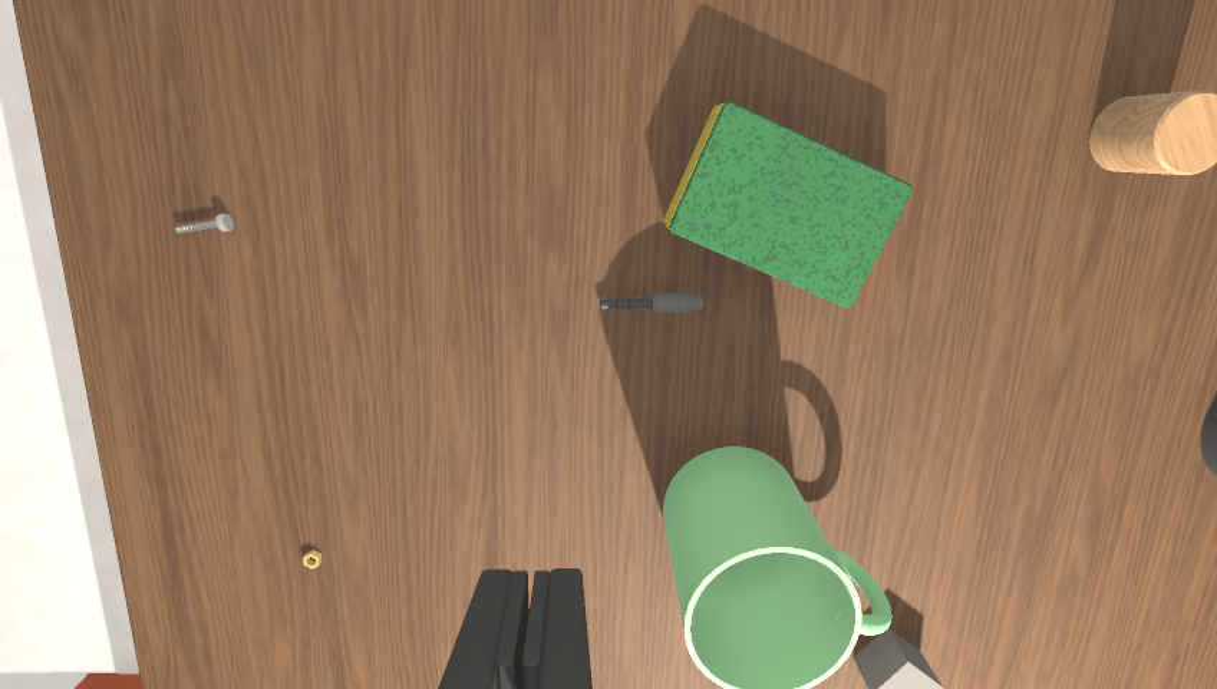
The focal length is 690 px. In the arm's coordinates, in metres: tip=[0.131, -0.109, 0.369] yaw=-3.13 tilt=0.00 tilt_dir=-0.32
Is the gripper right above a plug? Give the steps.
Plug: pixel (658, 303)
Going straight down, the gripper lands at: (580, 270)
Error right in the image ≈ 0.044 m
Error up in the image ≈ -0.018 m
Image right, in the arm's axes = (cos(yaw), sin(yaw)) = (cos(-3.13), sin(-3.13)) = (-1.000, -0.012)
Image up, in the arm's axes = (-sin(yaw), cos(yaw)) = (0.012, -1.000)
Move = error right × image right + error up × image up = 0.044 × (-1.000, -0.012) + (-0.018) × (0.012, -1.000) = (-0.044, 0.017) m
Target = tip + move = (0.131, -0.109) + (-0.044, 0.017) = (0.087, -0.092) m
Distance to move = √((-0.044)² + 0.017²) = 0.047 m
Lined up (within 0.02 m)? 0.047 ≥ 0.02, so no
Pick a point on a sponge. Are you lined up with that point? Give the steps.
Sponge: pixel (785, 204)
Going straight down, the gripper lands at: (580, 270)
Error right in the image ≈ 0.106 m
Error up in the image ≈ 0.040 m
Image right, in the arm's axes = (cos(yaw), sin(yaw)) = (cos(-3.13), sin(-3.13)) = (-1.000, -0.012)
Image up, in the arm's axes = (-sin(yaw), cos(yaw)) = (0.012, -1.000)
Move = error right × image right + error up × image up = 0.106 × (-1.000, -0.012) + 0.040 × (0.012, -1.000) = (-0.106, -0.041) m
Target = tip + move = (0.131, -0.109) + (-0.106, -0.041) = (0.025, -0.150) m
Distance to move = √((-0.106)² + (-0.041)²) = 0.114 m
Lined up (within 0.02 m)? 0.114 ≥ 0.02, so no
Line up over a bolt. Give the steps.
Bolt: pixel (220, 223)
Going straight down, the gripper lands at: (580, 270)
Error right in the image ≈ -0.197 m
Error up in the image ≈ 0.029 m
Image right, in the arm's axes = (cos(yaw), sin(yaw)) = (cos(-3.13), sin(-3.13)) = (-1.000, -0.012)
Image up, in the arm's axes = (-sin(yaw), cos(yaw)) = (0.012, -1.000)
Move = error right × image right + error up × image up = -0.197 × (-1.000, -0.012) + 0.029 × (0.012, -1.000) = (0.197, -0.027) m
Target = tip + move = (0.131, -0.109) + (0.197, -0.027) = (0.328, -0.136) m
Distance to move = √(0.197² + (-0.027)²) = 0.199 m
Lined up before moving (within 0.02 m)? 0.199 ≥ 0.02, so no
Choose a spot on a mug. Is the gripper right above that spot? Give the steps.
Mug: pixel (761, 596)
Going straight down, the gripper lands at: (580, 270)
Error right in the image ≈ 0.107 m
Error up in the image ≈ -0.192 m
Image right, in the arm's axes = (cos(yaw), sin(yaw)) = (cos(-3.13), sin(-3.13)) = (-1.000, -0.012)
Image up, in the arm's axes = (-sin(yaw), cos(yaw)) = (0.012, -1.000)
Move = error right × image right + error up × image up = 0.107 × (-1.000, -0.012) + (-0.192) × (0.012, -1.000) = (-0.109, 0.191) m
Target = tip + move = (0.131, -0.109) + (-0.109, 0.191) = (0.022, 0.082) m
Distance to move = √((-0.109)² + 0.191²) = 0.220 m
Lined up (within 0.02 m)? 0.220 ≥ 0.02, so no
